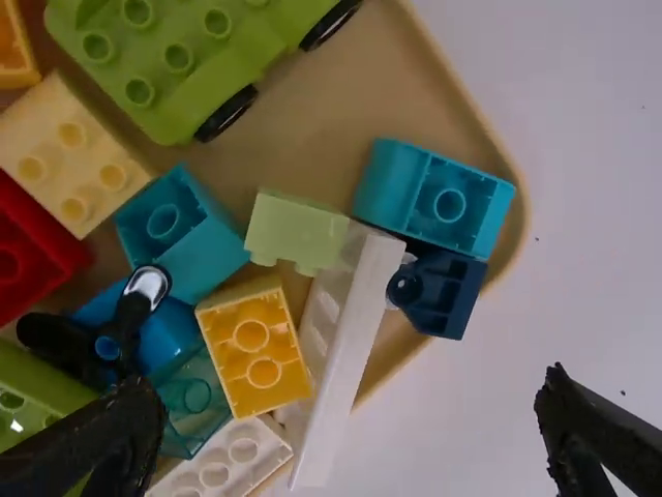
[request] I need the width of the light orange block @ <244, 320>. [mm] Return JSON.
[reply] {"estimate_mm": 32}
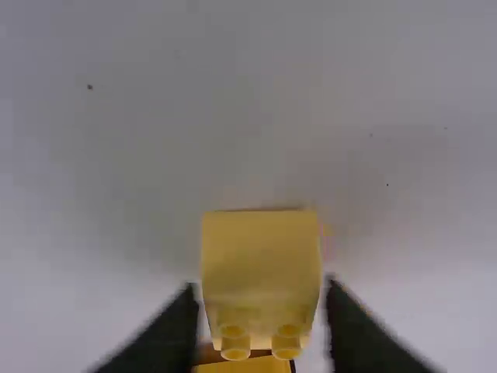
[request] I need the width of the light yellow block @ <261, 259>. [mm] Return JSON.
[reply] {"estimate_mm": 31}
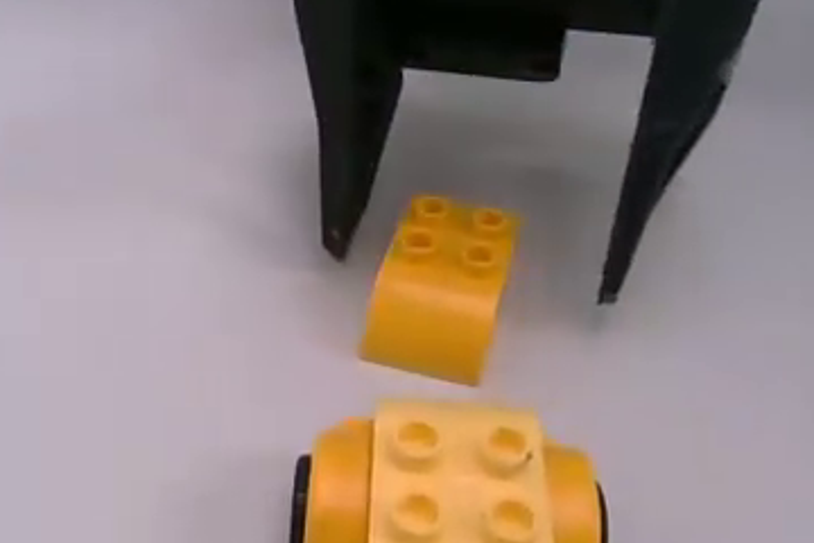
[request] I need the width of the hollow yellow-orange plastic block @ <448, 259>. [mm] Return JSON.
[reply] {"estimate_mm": 31}
